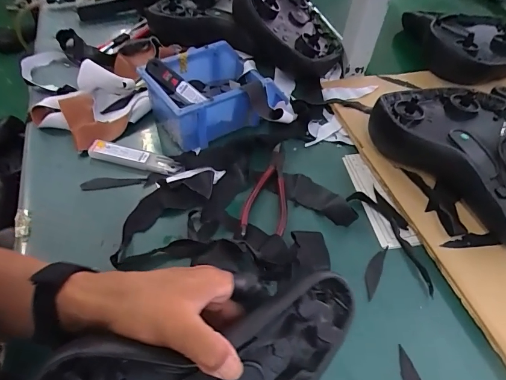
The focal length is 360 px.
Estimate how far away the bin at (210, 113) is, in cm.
51.5
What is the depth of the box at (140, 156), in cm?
47.1
